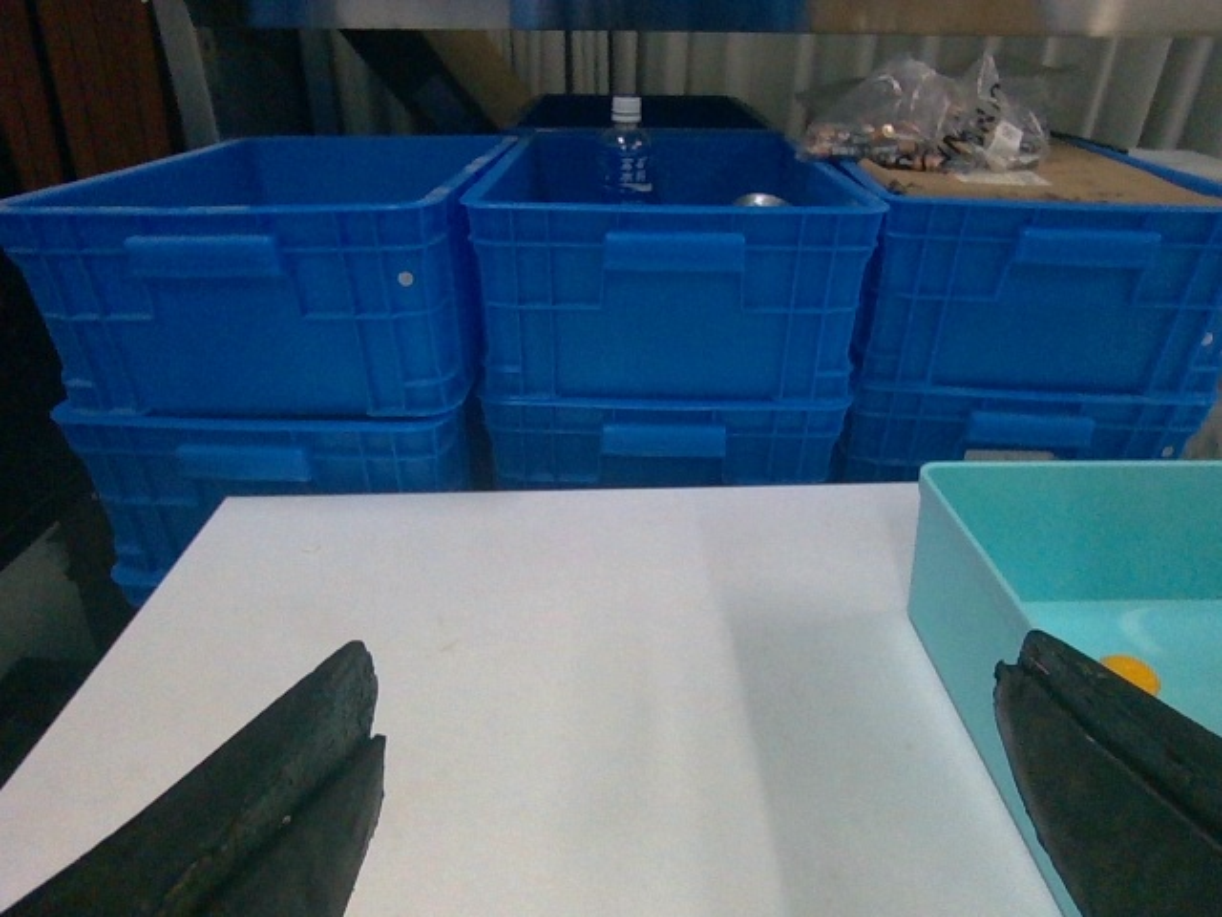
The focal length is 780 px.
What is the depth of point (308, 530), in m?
0.555
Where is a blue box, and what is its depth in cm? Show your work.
Position in the image: (287, 276)
Edge pixels: (25, 277), (472, 277)
Apparent span = 472 - 25 = 447 px
Physical span ≈ 30.7 cm
Distance from the camera = focal length × physical span / apparent span = 780 × 30.7 / 447 = 53.6 cm
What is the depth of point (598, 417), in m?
0.631
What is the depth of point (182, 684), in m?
0.426
